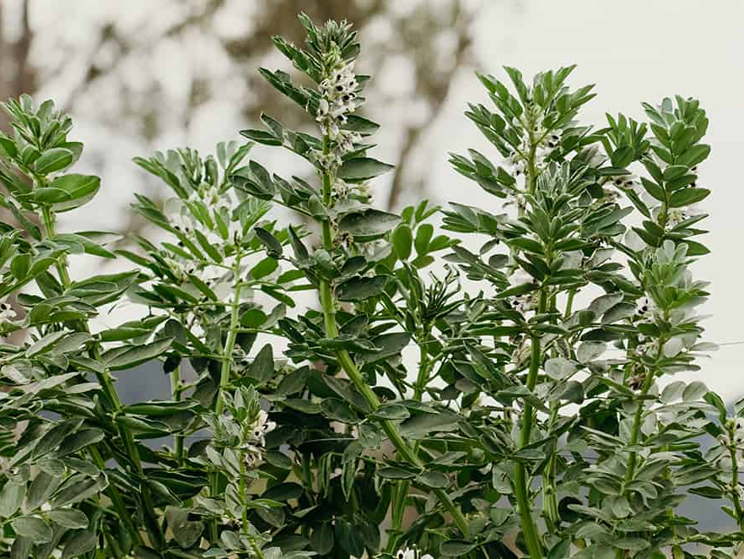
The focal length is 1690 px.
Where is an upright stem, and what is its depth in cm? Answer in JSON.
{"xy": [363, 384], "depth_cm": 295.8}
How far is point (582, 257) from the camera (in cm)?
292.1
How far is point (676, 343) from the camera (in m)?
2.88
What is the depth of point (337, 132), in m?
2.94
